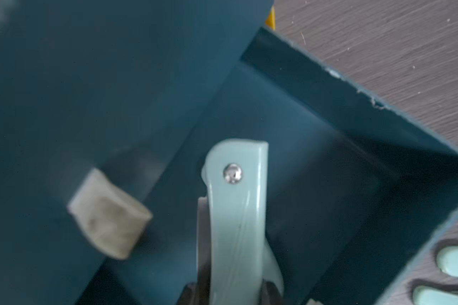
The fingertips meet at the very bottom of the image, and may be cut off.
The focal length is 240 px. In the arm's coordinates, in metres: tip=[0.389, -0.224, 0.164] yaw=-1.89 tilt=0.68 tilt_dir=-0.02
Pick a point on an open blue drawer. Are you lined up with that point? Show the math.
Open blue drawer: pixel (358, 113)
Spot straight below the gripper: (224, 297)
Gap right in the image ≈ 0.064 m
Gap up in the image ≈ 0.079 m
Image right, in the arm's axes = (cos(yaw), sin(yaw)) = (cos(-1.89), sin(-1.89)) = (-0.314, -0.949)
Image up, in the arm's axes = (-sin(yaw), cos(yaw)) = (0.949, -0.314)
Move = gap right × image right + gap up × image up = 0.064 × (-0.314, -0.949) + 0.079 × (0.949, -0.314) = (0.055, -0.086) m
Target = tip + move = (0.389, -0.224) + (0.055, -0.086) = (0.444, -0.310) m
Length of the move = √(0.055² + (-0.086)²) = 0.102 m
Lined up (within 0.02 m)? 0.102 ≥ 0.02, so no
